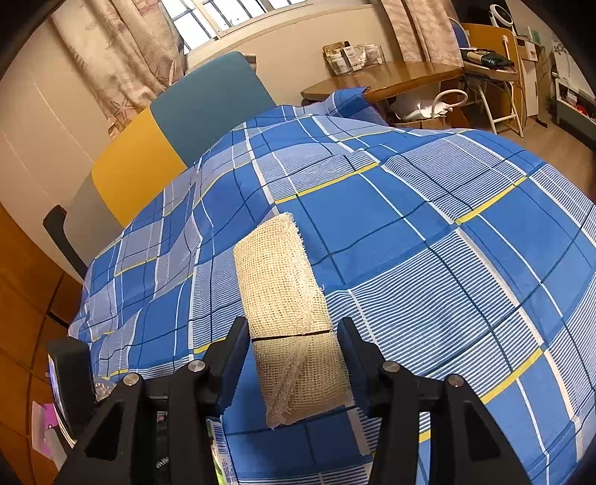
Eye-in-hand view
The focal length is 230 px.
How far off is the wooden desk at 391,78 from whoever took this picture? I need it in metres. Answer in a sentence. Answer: The estimated depth of the wooden desk at 391,78 from the camera is 0.514 m.
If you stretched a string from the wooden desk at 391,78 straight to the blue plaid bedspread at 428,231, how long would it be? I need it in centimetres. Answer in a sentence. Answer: The direct distance between the wooden desk at 391,78 and the blue plaid bedspread at 428,231 works out to 65.8 cm.
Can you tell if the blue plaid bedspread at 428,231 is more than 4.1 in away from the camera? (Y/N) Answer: Y
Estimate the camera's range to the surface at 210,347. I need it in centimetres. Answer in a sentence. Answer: From where the picture was taken, the surface at 210,347 is about 8.8 cm away.
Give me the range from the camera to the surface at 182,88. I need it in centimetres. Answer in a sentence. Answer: In camera coordinates, the surface at 182,88 has a depth of 55.9 cm.
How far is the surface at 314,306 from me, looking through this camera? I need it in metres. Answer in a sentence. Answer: Seen from the camera, the surface at 314,306 lies at a depth of 0.110 m.
